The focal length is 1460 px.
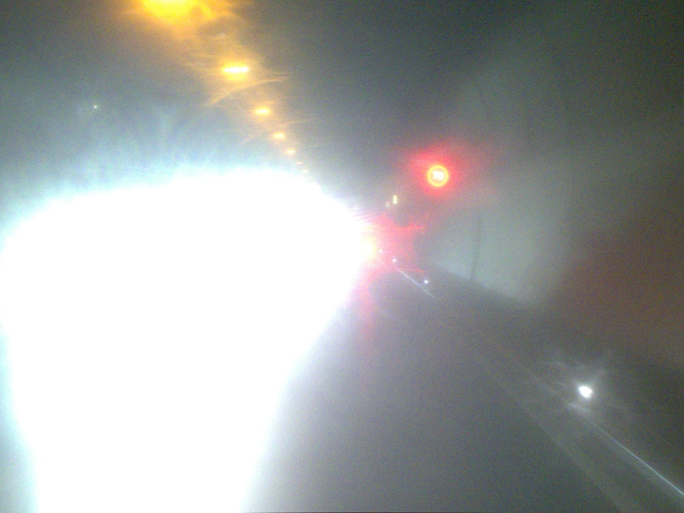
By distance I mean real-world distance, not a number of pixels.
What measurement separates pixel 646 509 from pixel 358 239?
2706cm

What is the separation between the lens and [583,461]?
9.43 m

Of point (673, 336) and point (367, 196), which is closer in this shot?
point (673, 336)

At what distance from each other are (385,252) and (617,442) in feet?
81.6

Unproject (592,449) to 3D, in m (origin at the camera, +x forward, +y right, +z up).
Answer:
(9.93, 1.70, -1.30)

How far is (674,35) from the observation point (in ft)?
46.9

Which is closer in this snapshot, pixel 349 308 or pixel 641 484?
pixel 641 484

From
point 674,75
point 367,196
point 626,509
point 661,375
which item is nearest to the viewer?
point 626,509

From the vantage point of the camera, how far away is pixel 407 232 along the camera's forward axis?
34843mm

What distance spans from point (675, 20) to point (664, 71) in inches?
30.7

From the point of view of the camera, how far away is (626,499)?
8222mm

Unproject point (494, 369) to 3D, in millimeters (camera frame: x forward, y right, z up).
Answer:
(15686, 1637, -1198)

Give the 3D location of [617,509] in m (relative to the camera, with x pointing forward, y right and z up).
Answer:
(8.22, 1.55, -1.41)

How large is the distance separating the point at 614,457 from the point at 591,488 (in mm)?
1156

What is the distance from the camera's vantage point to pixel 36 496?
8.40 meters

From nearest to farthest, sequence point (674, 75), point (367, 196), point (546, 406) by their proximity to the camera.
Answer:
point (546, 406), point (674, 75), point (367, 196)

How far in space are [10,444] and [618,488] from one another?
11.6 feet

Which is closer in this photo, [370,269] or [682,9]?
[682,9]

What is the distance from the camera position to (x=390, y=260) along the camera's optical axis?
1371 inches

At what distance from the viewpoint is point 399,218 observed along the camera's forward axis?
1375 inches

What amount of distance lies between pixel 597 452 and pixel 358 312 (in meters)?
24.9

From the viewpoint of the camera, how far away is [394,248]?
3495cm

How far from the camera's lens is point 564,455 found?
9960 millimetres
